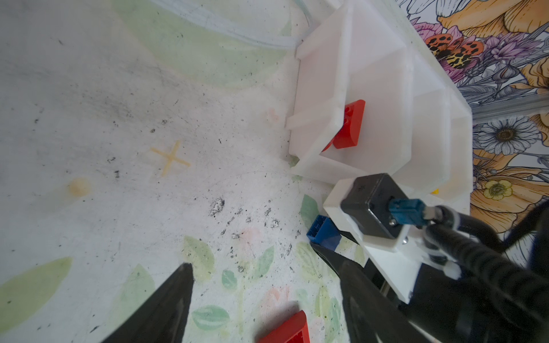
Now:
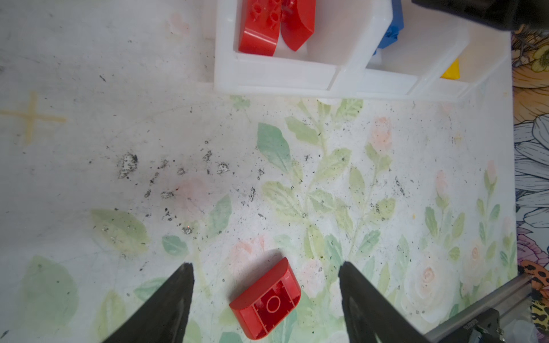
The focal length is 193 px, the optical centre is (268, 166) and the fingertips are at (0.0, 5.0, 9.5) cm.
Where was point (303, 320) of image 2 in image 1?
out of view
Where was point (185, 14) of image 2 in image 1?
[277, 110]
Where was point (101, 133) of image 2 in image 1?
[208, 179]
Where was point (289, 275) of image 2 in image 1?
[306, 328]
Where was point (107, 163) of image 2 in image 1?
[205, 202]
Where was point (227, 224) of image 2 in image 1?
[268, 271]
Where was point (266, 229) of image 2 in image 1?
[292, 281]
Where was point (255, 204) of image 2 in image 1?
[289, 258]
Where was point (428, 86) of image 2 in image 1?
[420, 197]
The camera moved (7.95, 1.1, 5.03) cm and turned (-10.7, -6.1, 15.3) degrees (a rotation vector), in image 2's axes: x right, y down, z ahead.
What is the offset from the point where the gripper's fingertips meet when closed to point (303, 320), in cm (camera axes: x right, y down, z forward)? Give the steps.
Same point in image 1: out of view, so can't triangulate
Estimated depth ~ 19.7 cm
Right of the camera ~ 3.6 cm
Down from the camera ~ 14.8 cm
Offset = (right, down, depth) - fingertips = (3.6, 14.8, 19.7) - (0.0, 5.0, 9.5) = (3.6, 9.8, 10.2) cm
Between the fingers? no
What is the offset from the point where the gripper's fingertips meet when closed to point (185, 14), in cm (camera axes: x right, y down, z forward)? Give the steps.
Same point in image 1: (277, 110)
Lens distortion: small
Corrected for the turn = (277, 110) rotated by (10.7, 6.1, -15.3) degrees = (278, 65)
Disparity in x = 278 - 185 = 93 px
Pixels from centre = 278 - 268 = 10 px
Depth = (focal length * move right - pixels from centre * move ahead) / disparity = (193 * 7.95 - 10 * 5.03) / 93 = (1534.35 - 50.3) / 93 = 1484.05 / 93 = 16.0 cm
Right of the camera ~ -6.9 cm
Down from the camera ~ -11.8 cm
Offset = (right, down, depth) - fingertips = (-6.9, -11.8, 16.0) - (0.0, 5.0, 9.5) = (-6.9, -16.8, 6.5) cm
Between the fingers? no
